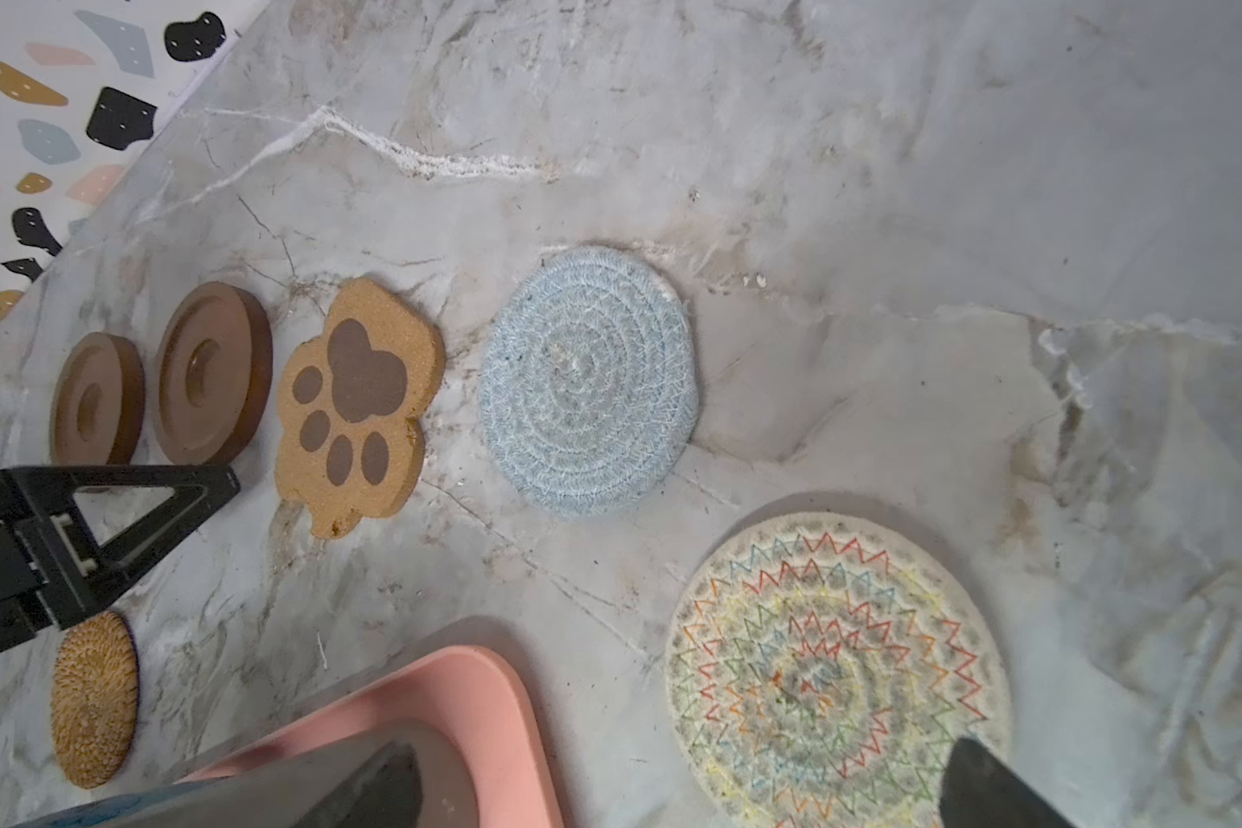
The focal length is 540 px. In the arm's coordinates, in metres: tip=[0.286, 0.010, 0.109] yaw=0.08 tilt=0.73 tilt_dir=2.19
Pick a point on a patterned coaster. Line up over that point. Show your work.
Patterned coaster: pixel (834, 664)
Going straight down, the gripper lands at: (802, 668)
Offset right in the picture ≈ 0.010 m
Offset up in the picture ≈ 0.002 m
Picture right, in the arm's axes = (cos(yaw), sin(yaw)) = (cos(0.08), sin(0.08)) = (0.997, 0.080)
Picture up, in the arm's axes = (-sin(yaw), cos(yaw)) = (-0.080, 0.997)
Move = offset right × picture right + offset up × picture up = 0.010 × (0.997, 0.080) + 0.002 × (-0.080, 0.997) = (0.010, 0.003) m
Target = tip + move = (0.286, 0.010) + (0.010, 0.003) = (0.296, 0.013) m
Distance to move = √(0.010² + 0.003²) = 0.010 m
Lined up already (within 0.02 m)? 0.010 < 0.02, so yes
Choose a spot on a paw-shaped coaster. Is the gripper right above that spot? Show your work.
Paw-shaped coaster: pixel (363, 376)
Going straight down, the gripper lands at: (802, 668)
Offset right in the picture ≈ -0.217 m
Offset up in the picture ≈ 0.117 m
Picture right, in the arm's axes = (cos(yaw), sin(yaw)) = (cos(0.08), sin(0.08)) = (0.997, 0.080)
Picture up, in the arm's axes = (-sin(yaw), cos(yaw)) = (-0.080, 0.997)
Move = offset right × picture right + offset up × picture up = -0.217 × (0.997, 0.080) + 0.117 × (-0.080, 0.997) = (-0.226, 0.099) m
Target = tip + move = (0.286, 0.010) + (-0.226, 0.099) = (0.060, 0.109) m
Distance to move = √((-0.226)² + 0.099²) = 0.247 m
Lined up (within 0.02 m)? 0.247 ≥ 0.02, so no
